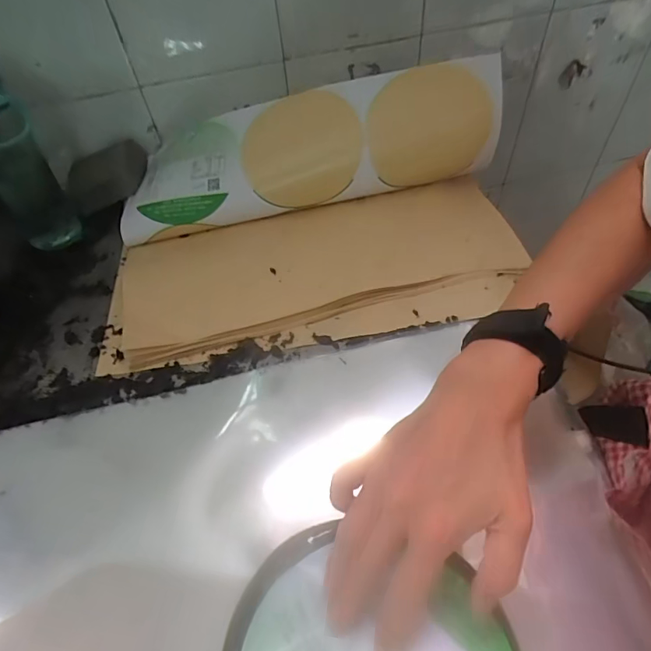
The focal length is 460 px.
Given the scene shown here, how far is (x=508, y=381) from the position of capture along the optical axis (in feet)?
0.861

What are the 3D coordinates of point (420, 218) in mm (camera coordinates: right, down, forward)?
(127, -144, 616)

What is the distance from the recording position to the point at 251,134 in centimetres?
57.7

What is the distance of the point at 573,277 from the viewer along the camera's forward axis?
30.3 cm

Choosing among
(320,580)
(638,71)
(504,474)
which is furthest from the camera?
(638,71)

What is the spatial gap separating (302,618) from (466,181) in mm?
553

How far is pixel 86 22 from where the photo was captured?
54.0cm

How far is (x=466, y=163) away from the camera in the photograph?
63.6 centimetres

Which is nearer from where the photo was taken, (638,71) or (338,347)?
(338,347)

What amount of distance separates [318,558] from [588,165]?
965 mm

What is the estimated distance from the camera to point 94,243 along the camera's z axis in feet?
2.051

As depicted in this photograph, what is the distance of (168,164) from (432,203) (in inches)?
14.15

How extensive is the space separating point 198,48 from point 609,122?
74.6 cm

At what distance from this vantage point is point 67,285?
1.926ft

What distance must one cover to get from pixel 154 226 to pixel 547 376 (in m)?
0.524

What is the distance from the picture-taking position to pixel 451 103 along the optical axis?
0.551m

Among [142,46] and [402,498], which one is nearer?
[402,498]

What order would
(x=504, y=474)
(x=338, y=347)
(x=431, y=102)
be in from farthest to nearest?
(x=431, y=102)
(x=338, y=347)
(x=504, y=474)

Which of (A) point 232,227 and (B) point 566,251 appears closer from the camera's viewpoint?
(B) point 566,251

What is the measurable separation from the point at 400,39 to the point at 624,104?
1.566ft

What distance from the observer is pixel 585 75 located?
77.0cm

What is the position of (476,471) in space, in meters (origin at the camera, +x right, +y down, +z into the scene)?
(0.082, 0.079, 0.249)

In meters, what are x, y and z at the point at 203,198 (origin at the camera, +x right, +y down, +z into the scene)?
(-0.155, -0.162, 0.583)
